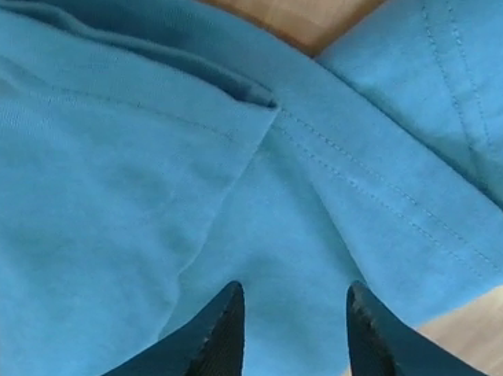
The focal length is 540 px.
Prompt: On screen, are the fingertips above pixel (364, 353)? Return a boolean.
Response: True.

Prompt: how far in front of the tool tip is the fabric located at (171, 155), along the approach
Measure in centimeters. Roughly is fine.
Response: 4 centimeters.

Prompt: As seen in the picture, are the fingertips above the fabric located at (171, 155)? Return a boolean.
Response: False.

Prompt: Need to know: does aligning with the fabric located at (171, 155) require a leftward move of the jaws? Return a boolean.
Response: True

